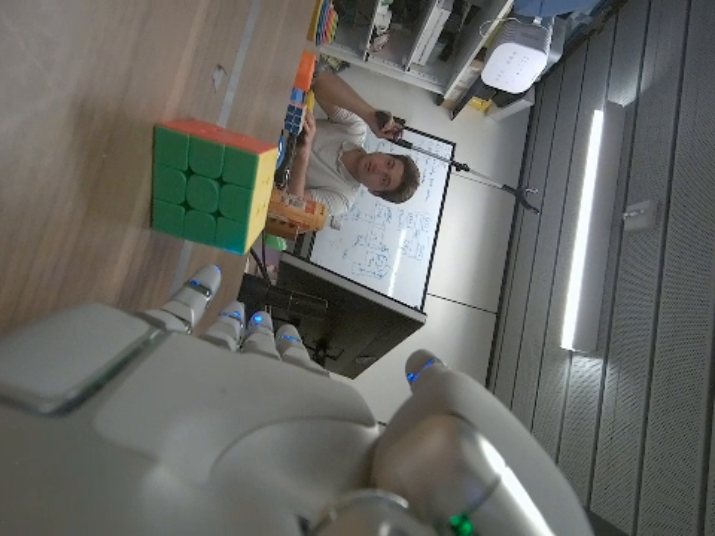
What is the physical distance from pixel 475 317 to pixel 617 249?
2.898 feet

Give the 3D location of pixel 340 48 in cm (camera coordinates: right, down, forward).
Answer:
(-12.2, -133.6, 220.4)

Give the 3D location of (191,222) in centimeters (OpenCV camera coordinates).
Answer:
(-9.4, -2.4, 18.1)

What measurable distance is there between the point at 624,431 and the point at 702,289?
0.570 metres

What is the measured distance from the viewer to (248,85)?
30.0 cm

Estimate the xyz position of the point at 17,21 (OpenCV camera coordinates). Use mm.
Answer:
(-93, -62, 85)

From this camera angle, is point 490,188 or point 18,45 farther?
point 490,188

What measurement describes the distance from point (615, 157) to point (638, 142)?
9.2 cm

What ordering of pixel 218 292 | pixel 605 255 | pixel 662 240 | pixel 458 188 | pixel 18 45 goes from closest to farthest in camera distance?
pixel 18 45, pixel 218 292, pixel 662 240, pixel 605 255, pixel 458 188

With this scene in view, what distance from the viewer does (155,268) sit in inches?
7.88

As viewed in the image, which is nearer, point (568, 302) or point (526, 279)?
point (568, 302)

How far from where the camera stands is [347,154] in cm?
139.4

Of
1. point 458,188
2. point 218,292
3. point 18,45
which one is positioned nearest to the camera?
point 18,45

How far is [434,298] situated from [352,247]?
0.700 meters

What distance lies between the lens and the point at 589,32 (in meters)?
2.171

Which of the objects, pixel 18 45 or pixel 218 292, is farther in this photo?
pixel 218 292

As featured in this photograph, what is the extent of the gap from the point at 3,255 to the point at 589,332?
1.947 meters

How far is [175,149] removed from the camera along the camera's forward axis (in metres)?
0.166

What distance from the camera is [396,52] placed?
7.506ft

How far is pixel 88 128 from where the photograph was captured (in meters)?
0.119

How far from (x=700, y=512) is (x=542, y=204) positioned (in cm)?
152.9

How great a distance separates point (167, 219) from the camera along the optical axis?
18.0cm

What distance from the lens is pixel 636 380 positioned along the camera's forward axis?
55.31 inches
